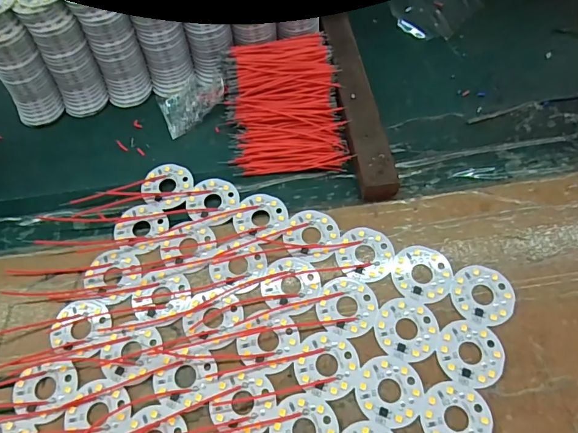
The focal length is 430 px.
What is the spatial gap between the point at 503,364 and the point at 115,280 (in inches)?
7.89

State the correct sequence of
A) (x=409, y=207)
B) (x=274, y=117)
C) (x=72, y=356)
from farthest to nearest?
(x=274, y=117) > (x=409, y=207) > (x=72, y=356)

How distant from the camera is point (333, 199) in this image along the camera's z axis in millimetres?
255

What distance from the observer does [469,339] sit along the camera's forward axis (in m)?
0.213

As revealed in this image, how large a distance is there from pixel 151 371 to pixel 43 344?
6.0 centimetres

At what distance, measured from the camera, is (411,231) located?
0.240 m

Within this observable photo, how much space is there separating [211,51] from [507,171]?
201 mm

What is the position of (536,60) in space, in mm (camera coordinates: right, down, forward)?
(167, -106, 299)

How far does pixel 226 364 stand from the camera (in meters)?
0.211

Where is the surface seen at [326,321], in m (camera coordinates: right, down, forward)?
(0.019, 0.053, 0.218)

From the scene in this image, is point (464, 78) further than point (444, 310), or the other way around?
point (464, 78)

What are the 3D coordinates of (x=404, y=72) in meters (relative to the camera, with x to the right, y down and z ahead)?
(0.078, -0.098, 0.298)

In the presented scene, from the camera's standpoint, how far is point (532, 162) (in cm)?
26.3

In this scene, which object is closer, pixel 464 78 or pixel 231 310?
pixel 231 310

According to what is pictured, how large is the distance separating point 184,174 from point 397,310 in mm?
145

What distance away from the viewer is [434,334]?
21.4 centimetres

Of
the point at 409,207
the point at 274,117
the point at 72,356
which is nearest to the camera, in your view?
the point at 72,356

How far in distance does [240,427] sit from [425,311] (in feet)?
0.346

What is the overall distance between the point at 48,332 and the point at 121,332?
0.038m

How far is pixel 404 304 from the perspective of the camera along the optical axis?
22.1cm

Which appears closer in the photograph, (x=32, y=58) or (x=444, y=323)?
(x=444, y=323)

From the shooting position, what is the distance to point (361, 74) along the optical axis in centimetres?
27.8

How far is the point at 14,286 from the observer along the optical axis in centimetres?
23.2
